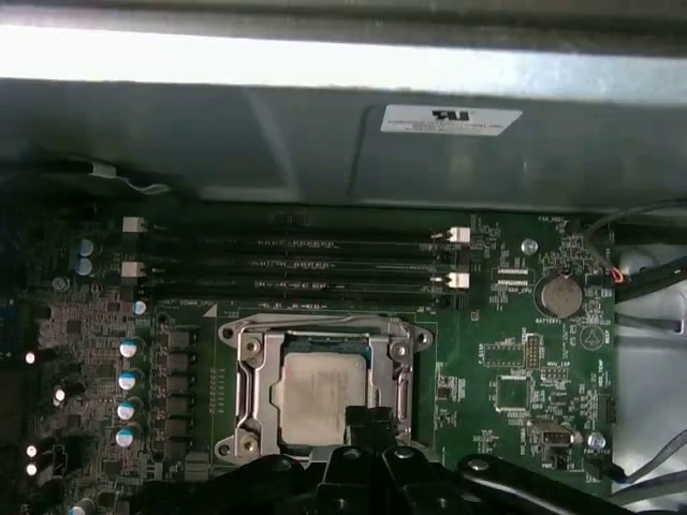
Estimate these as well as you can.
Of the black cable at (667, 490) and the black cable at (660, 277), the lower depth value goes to the black cable at (667, 490).
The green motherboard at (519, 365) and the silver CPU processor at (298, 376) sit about 11 centimeters from each other.
